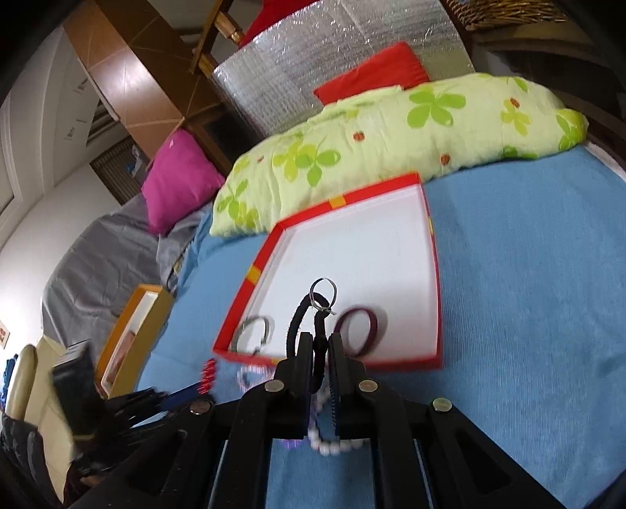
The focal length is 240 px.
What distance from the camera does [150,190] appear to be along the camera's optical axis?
0.808 m

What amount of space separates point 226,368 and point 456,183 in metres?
0.412

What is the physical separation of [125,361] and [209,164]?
0.730 metres

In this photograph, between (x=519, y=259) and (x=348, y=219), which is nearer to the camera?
(x=519, y=259)

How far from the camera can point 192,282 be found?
59.1 centimetres

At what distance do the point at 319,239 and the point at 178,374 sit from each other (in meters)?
0.337

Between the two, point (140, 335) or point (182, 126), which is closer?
point (140, 335)

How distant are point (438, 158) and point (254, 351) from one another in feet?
1.194

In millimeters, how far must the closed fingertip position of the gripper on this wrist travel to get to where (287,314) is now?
166

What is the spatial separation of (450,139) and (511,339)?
0.275 metres

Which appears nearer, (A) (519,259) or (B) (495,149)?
(A) (519,259)

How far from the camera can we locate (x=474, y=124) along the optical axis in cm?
23.5

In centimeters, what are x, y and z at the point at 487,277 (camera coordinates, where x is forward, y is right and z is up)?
(18.2, 15.7, -0.1)

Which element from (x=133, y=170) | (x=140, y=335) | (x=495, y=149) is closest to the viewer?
(x=495, y=149)

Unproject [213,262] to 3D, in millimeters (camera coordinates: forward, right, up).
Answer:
(591, -272, 37)

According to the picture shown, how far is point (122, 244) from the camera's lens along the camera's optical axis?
2.342ft

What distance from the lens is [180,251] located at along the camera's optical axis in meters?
0.708

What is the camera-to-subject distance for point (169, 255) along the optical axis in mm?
703

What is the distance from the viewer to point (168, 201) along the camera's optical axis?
0.757 metres

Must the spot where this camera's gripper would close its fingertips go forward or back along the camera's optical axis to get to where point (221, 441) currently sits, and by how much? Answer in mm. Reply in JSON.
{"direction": "back", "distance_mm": 66}

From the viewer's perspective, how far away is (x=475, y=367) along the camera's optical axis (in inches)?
5.60

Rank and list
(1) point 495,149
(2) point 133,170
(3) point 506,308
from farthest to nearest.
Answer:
(2) point 133,170, (1) point 495,149, (3) point 506,308

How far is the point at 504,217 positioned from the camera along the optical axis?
206mm

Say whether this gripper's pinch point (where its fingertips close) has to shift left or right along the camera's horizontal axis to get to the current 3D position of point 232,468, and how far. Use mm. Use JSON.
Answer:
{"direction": "left", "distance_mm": 22}

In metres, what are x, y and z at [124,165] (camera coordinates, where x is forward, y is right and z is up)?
(3.171, -3.748, 2.159)

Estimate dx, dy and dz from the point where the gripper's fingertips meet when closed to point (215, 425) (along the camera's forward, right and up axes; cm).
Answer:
(-6.5, -3.5, -1.3)

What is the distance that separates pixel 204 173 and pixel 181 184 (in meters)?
0.100
